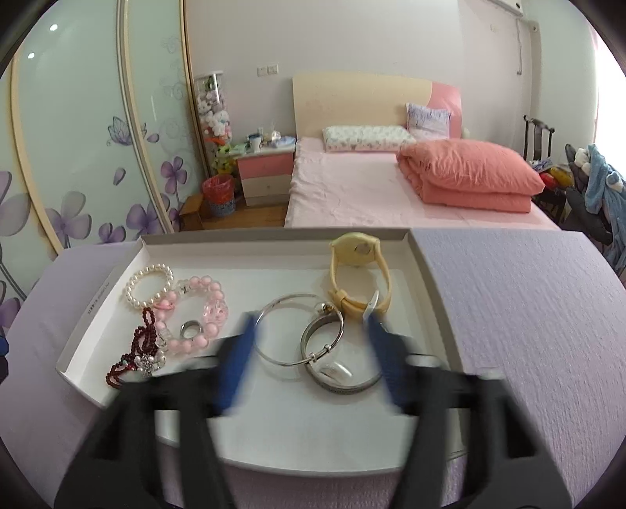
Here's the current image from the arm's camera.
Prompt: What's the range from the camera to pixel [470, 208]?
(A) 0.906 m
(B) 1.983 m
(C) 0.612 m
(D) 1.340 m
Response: (A)

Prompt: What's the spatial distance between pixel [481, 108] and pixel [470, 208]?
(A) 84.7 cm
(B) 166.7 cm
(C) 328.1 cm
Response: (B)

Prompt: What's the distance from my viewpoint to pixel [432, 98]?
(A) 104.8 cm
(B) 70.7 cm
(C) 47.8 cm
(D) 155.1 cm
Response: (D)

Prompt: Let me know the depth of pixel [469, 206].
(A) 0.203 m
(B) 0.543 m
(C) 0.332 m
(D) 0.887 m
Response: (D)

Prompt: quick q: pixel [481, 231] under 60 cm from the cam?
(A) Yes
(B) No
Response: (A)

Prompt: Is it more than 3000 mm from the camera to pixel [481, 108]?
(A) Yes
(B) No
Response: (B)

